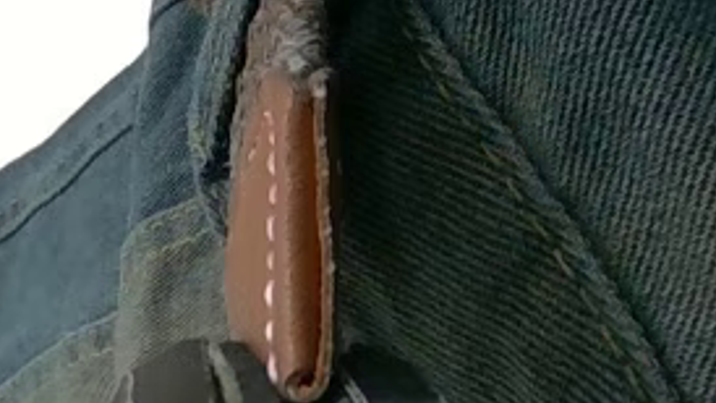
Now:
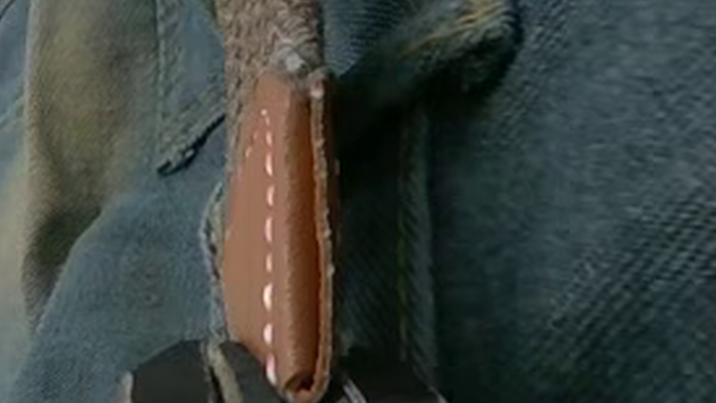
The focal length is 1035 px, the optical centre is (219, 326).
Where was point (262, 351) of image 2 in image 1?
on the gripper
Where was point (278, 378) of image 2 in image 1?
on the gripper
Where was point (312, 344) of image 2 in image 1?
on the gripper
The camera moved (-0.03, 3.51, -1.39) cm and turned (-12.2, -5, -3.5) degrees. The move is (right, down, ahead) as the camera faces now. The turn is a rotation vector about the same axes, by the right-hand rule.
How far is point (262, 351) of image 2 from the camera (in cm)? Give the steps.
In image 1: it moves with the camera, so can't triangulate
Depth ≈ 8.3 cm
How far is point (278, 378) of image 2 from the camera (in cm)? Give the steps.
In image 1: it moves with the camera, so can't triangulate
Depth ≈ 8.1 cm
